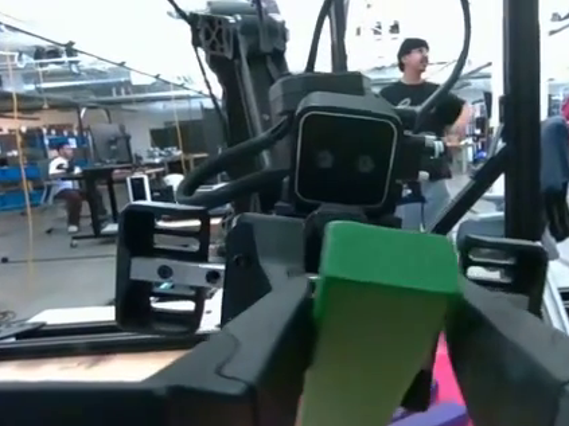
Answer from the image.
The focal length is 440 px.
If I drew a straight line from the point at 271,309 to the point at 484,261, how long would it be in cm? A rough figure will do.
13
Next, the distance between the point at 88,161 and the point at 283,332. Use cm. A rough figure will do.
596
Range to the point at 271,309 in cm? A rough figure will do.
8
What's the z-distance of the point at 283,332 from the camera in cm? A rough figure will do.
7
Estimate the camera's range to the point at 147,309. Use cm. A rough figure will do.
20
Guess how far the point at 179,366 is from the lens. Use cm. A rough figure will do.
6
